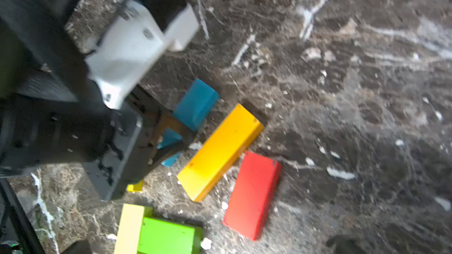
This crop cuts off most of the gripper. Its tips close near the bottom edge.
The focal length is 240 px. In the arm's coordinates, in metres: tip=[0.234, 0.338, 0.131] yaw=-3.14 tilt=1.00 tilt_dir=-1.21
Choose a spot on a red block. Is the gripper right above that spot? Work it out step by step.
Red block: pixel (259, 170)
Spot straight below the gripper: (279, 245)
Gap right in the image ≈ -0.007 m
Gap up in the image ≈ 0.051 m
Image right, in the arm's axes = (cos(yaw), sin(yaw)) = (cos(-3.14), sin(-3.14)) = (-1.000, -0.002)
Image up, in the arm's axes = (-sin(yaw), cos(yaw)) = (0.002, -1.000)
Move = gap right × image right + gap up × image up = -0.007 × (-1.000, -0.002) + 0.051 × (0.002, -1.000) = (0.007, -0.051) m
Goal = tip + move = (0.234, 0.338) + (0.007, -0.051) = (0.241, 0.287) m
Length of the move = √(0.007² + (-0.051)²) = 0.051 m
Lined up (within 0.02 m)? 0.051 ≥ 0.02, so no
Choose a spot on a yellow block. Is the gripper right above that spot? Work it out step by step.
Yellow block: pixel (240, 128)
Spot straight below the gripper: (279, 245)
Gap right in the image ≈ -0.020 m
Gap up in the image ≈ 0.088 m
Image right, in the arm's axes = (cos(yaw), sin(yaw)) = (cos(-3.14), sin(-3.14)) = (-1.000, -0.002)
Image up, in the arm's axes = (-sin(yaw), cos(yaw)) = (0.002, -1.000)
Move = gap right × image right + gap up × image up = -0.020 × (-1.000, -0.002) + 0.088 × (0.002, -1.000) = (0.020, -0.088) m
Goal = tip + move = (0.234, 0.338) + (0.020, -0.088) = (0.254, 0.250) m
Length of the move = √(0.020² + (-0.088)²) = 0.090 m
Lined up (within 0.02 m)? 0.090 ≥ 0.02, so no
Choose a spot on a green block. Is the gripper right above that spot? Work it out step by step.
Green block: pixel (169, 240)
Spot straight below the gripper: (279, 245)
Gap right in the image ≈ -0.095 m
Gap up in the image ≈ 0.002 m
Image right, in the arm's axes = (cos(yaw), sin(yaw)) = (cos(-3.14), sin(-3.14)) = (-1.000, -0.002)
Image up, in the arm's axes = (-sin(yaw), cos(yaw)) = (0.002, -1.000)
Move = gap right × image right + gap up × image up = -0.095 × (-1.000, -0.002) + 0.002 × (0.002, -1.000) = (0.095, -0.002) m
Goal = tip + move = (0.234, 0.338) + (0.095, -0.002) = (0.329, 0.336) m
Length of the move = √(0.095² + (-0.002)²) = 0.095 m
Lined up (within 0.02 m)? 0.095 ≥ 0.02, so no
